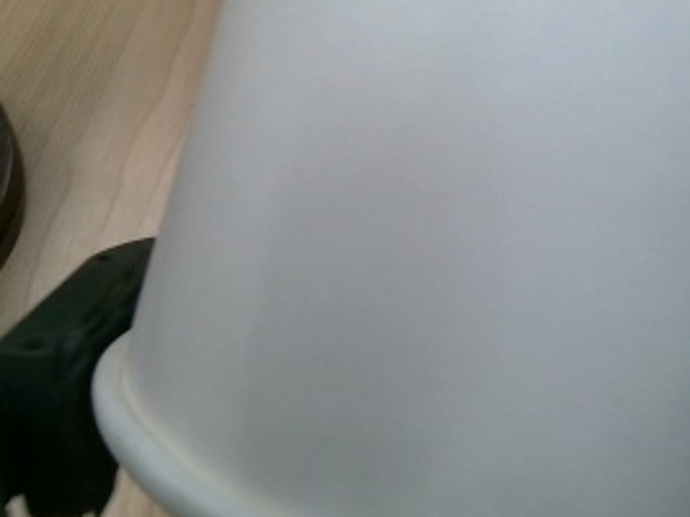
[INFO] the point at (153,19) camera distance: 215 millimeters.
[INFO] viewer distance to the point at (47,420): 65 millimeters.
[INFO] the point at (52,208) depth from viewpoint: 169 millimeters.
